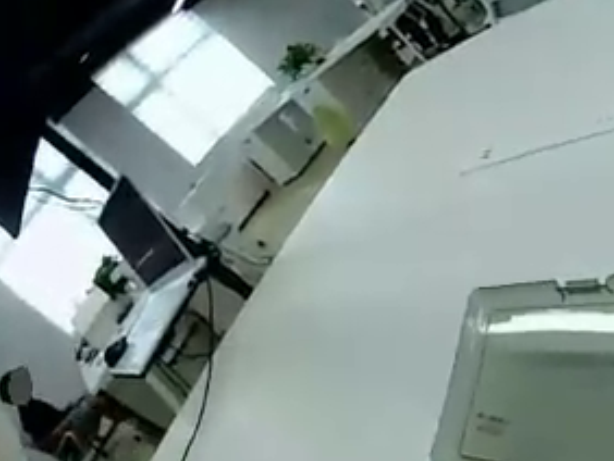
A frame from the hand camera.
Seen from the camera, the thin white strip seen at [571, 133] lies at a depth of 17.6 inches.
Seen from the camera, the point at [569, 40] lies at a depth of 24.6 inches.
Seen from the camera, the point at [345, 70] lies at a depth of 152.0 inches.
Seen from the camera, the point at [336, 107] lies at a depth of 151.7 inches.
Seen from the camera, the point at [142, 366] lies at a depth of 31.0 inches.
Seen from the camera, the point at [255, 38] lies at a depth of 195.7 inches.
